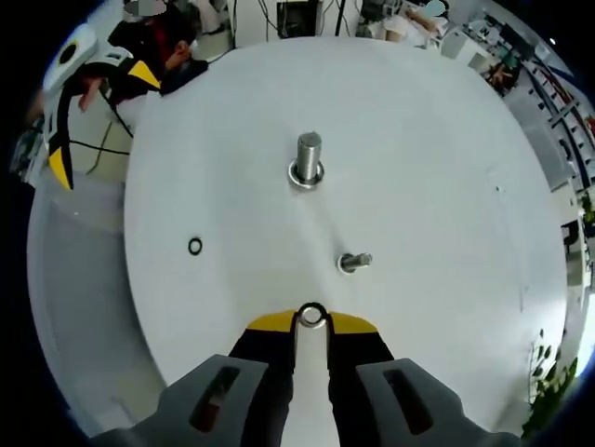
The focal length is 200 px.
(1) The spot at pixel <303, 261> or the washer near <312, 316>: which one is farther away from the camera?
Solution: Probably the spot at pixel <303, 261>.
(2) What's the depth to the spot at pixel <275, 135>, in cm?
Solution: Roughly 21.5 cm.
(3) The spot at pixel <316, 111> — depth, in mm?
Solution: 228 mm or so.
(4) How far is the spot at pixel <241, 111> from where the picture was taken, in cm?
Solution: 22.5 cm, roughly.
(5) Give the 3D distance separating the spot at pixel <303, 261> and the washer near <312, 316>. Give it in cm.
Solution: Approximately 6.6 cm.
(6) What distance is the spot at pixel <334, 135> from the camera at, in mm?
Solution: The spot at pixel <334, 135> sits about 218 mm away.
